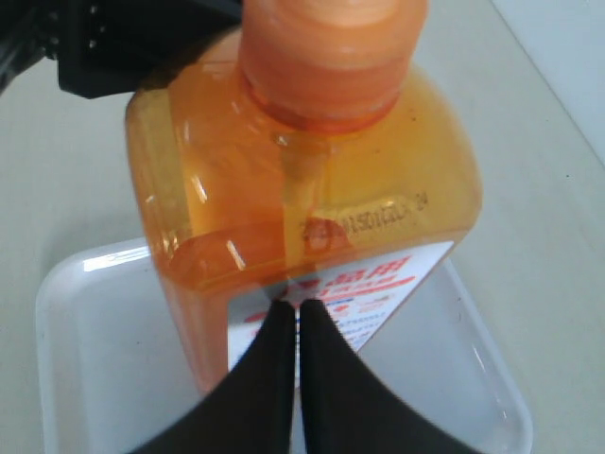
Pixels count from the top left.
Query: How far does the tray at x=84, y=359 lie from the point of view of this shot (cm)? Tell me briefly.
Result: Measured from the camera, the tray at x=84, y=359 is 27 centimetres away.
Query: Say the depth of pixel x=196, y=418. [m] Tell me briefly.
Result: Looking through the camera, pixel x=196, y=418 is about 0.07 metres away.
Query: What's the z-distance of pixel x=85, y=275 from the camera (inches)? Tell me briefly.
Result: Relative to the camera, pixel x=85, y=275 sits at a depth of 12 inches.
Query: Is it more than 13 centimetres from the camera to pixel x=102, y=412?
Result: yes
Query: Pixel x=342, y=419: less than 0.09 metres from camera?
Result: yes
